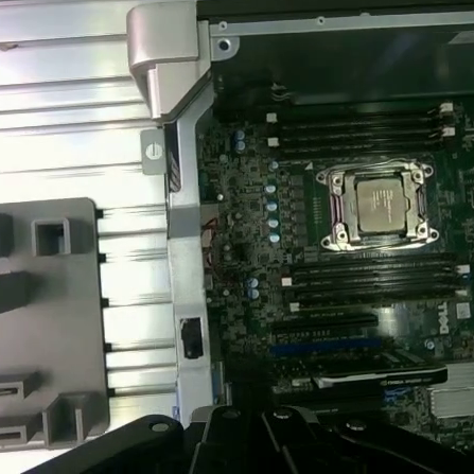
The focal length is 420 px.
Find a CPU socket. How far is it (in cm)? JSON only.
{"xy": [378, 198], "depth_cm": 35.3}
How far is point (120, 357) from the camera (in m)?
0.369
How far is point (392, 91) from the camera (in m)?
0.351
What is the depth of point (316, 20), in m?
0.212
